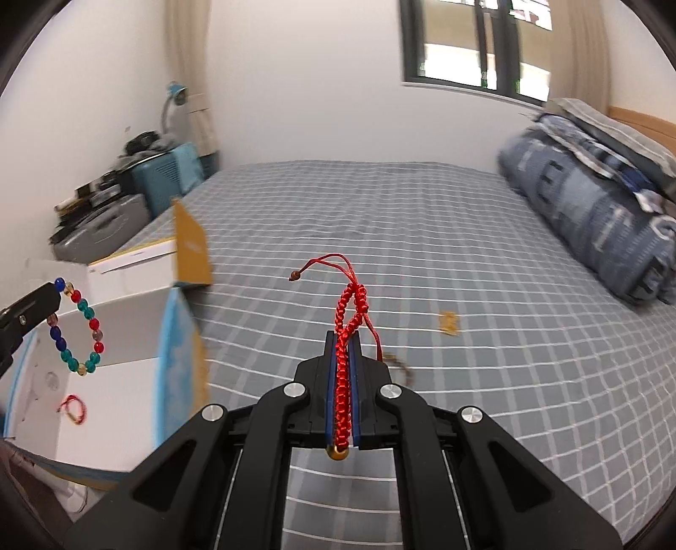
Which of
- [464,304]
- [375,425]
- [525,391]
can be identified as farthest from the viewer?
[464,304]

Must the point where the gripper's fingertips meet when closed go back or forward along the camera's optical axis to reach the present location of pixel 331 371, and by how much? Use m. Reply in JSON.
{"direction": "back", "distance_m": 0.040}

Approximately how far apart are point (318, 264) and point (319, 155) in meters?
0.809

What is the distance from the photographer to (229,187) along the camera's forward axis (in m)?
1.014

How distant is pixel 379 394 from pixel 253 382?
11.09 inches

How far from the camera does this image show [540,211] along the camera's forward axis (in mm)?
737

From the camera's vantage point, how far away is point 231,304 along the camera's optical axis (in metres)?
0.432

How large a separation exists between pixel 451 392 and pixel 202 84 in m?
1.548

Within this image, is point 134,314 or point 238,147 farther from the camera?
point 238,147

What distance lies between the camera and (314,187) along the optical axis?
0.950 metres

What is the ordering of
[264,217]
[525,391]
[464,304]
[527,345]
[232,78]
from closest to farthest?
[525,391] < [527,345] < [464,304] < [264,217] < [232,78]

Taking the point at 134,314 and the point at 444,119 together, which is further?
the point at 444,119

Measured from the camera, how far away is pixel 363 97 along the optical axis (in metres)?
0.952

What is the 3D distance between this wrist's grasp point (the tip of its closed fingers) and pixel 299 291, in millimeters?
348

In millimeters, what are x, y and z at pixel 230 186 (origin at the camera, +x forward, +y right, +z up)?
(1014, -502, 388)

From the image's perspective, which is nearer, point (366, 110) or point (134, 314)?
point (134, 314)

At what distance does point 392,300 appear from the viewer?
44.0 centimetres

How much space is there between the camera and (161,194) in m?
0.897

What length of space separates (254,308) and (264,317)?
0.114ft

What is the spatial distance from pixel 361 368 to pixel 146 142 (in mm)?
1337

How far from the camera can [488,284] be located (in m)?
0.468

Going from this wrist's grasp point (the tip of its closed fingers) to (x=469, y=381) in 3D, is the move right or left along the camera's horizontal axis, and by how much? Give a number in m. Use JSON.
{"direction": "right", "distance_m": 0.160}

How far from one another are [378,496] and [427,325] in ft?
0.854

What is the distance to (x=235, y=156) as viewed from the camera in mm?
1197

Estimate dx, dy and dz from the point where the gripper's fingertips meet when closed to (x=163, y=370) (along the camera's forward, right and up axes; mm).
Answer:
(55, -168, -50)

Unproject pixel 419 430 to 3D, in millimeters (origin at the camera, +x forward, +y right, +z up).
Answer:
(57, 19, -40)

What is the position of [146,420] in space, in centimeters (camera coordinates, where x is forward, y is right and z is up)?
(22.9, -26.5, -19.3)
